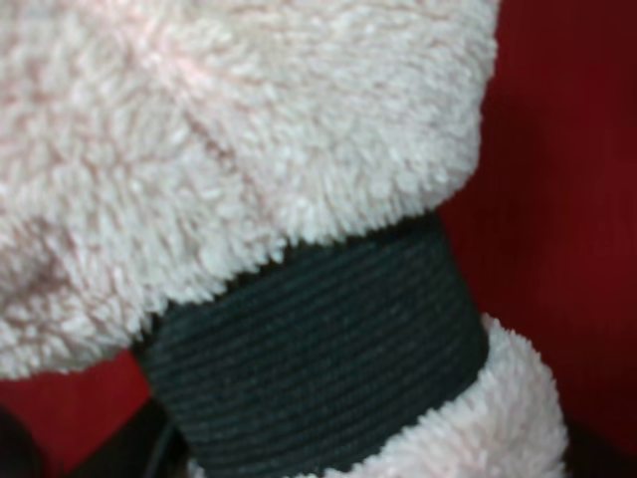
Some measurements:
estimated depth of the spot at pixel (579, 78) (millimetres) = 239
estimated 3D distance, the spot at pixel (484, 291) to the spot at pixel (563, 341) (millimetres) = 41
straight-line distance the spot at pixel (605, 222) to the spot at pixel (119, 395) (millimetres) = 222
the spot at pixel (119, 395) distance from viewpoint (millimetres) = 273
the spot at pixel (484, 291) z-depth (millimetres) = 259
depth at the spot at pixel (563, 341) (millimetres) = 263
